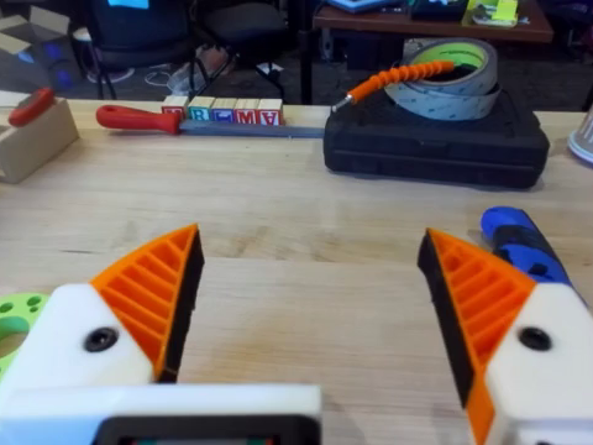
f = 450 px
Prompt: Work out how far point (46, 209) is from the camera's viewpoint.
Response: 47.3 cm

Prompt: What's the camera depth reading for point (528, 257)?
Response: 35.0 cm

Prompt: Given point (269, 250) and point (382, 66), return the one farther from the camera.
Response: point (382, 66)

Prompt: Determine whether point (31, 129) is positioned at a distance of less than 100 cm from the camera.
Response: yes

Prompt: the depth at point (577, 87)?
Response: 268.0 cm

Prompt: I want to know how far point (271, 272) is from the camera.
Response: 39.7 cm

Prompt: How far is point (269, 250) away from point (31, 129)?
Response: 31.7 cm

